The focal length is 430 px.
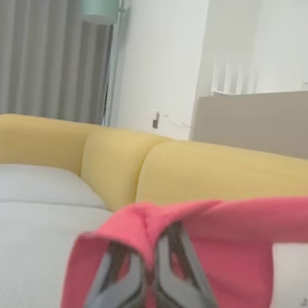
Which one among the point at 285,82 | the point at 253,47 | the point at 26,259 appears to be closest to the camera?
the point at 26,259

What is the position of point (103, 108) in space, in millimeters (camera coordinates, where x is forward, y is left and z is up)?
(3978, 463, 418)

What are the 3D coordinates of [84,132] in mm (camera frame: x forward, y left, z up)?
(2956, 478, 144)

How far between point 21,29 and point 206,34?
2.168 m

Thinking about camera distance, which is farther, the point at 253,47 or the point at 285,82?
the point at 253,47

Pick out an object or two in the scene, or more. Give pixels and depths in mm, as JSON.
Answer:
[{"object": "yellow backrest", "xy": [251, 174], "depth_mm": 1044}]

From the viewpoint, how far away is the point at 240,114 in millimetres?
1705

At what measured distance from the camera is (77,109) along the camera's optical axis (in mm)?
3900

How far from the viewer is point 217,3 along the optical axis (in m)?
2.087

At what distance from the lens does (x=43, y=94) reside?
379.3cm

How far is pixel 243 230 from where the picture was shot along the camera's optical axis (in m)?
0.111

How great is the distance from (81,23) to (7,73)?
788mm

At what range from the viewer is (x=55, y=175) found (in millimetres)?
2469

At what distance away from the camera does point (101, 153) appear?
94.47 inches

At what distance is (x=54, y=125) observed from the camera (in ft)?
9.735

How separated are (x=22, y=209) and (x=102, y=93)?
257.5cm

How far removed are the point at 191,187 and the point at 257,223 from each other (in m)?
1.177

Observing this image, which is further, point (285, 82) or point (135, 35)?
point (135, 35)
